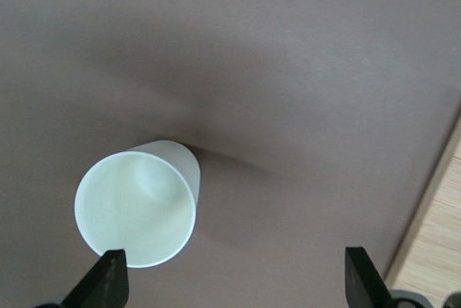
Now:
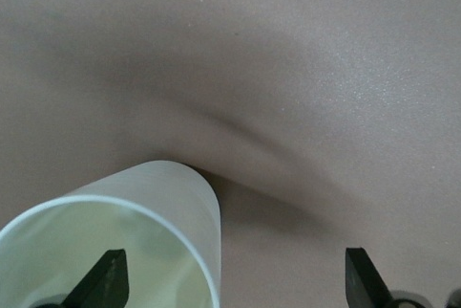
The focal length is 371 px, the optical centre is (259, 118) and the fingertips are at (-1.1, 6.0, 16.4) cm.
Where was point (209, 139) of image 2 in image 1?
[191, 123]
